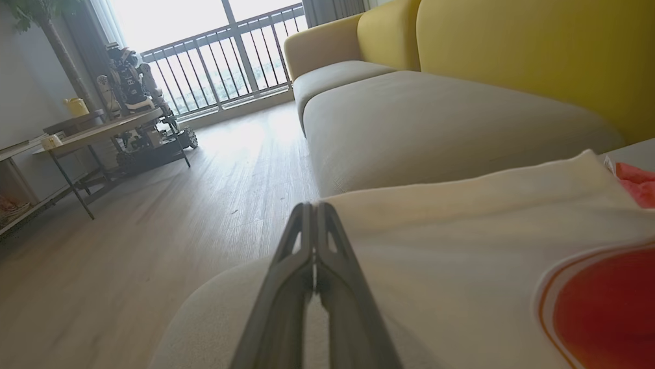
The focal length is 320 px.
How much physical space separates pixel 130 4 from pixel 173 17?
0.47m

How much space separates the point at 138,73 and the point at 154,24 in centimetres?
135.6

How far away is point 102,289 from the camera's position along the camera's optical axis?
112.9 cm

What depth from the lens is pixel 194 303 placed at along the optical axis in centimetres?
39.5

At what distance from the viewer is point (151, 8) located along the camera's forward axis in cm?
335.2

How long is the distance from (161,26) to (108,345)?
3.63 m

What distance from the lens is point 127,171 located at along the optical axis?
256.1 centimetres

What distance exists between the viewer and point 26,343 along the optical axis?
0.95 m

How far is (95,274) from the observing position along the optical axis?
4.071 ft

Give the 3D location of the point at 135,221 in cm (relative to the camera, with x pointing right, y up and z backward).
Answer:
(-102.0, -20.0, -163.2)

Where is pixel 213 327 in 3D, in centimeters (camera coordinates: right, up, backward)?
(-12.3, -15.5, -33.4)

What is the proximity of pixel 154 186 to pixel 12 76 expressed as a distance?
1.56 meters

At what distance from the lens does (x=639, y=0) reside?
1.757ft

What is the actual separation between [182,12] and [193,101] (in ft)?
3.20

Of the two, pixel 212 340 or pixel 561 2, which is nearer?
pixel 212 340

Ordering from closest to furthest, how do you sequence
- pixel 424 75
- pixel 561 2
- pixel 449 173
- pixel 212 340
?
pixel 212 340 → pixel 449 173 → pixel 561 2 → pixel 424 75

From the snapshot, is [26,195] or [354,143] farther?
[26,195]

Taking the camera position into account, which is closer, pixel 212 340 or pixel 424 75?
pixel 212 340

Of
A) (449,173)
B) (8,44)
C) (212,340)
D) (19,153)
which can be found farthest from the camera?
(8,44)

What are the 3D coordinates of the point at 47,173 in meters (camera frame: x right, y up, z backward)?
(-1.847, 0.071, -1.955)

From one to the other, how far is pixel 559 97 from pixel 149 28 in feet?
13.13

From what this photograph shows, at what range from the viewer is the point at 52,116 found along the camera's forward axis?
100.87 inches

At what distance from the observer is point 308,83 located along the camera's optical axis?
2.03 meters
